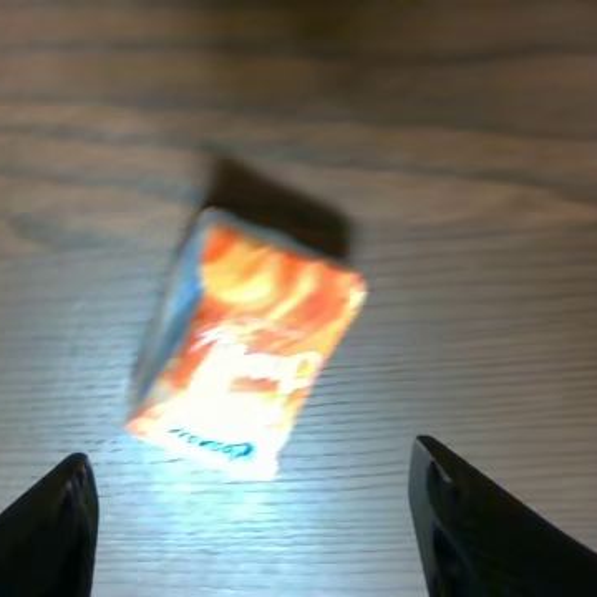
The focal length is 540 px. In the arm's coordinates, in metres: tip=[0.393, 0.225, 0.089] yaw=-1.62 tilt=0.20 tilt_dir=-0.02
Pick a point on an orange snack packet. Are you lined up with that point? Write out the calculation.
Orange snack packet: pixel (264, 300)
Spot straight below the gripper: (241, 368)
Error right in the image: about 0.006 m
Error up in the image: about 0.019 m
Image right, in the arm's axes = (cos(yaw), sin(yaw)) = (cos(-1.62), sin(-1.62)) = (-0.049, -0.999)
Image up, in the arm's axes = (-sin(yaw), cos(yaw)) = (0.999, -0.049)
Move = error right * image right + error up * image up = 0.006 * (-0.049, -0.999) + 0.019 * (0.999, -0.049) = (0.019, -0.007) m
New position = tip + move = (0.393, 0.225) + (0.019, -0.007) = (0.412, 0.218) m
Distance to move = sqrt(0.019^2 + (-0.007)^2) = 0.02025 m
Lined up (within 0.02 m)? 0.02025 >= 0.02, so no
